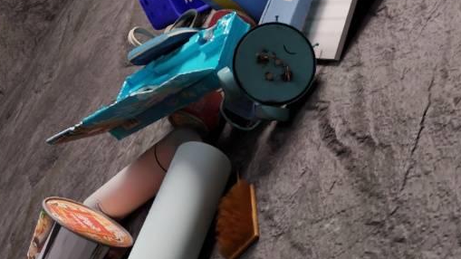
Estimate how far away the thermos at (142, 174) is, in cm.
107.0
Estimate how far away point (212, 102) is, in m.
1.030
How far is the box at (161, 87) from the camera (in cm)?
97.5
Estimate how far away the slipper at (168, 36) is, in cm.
115.2
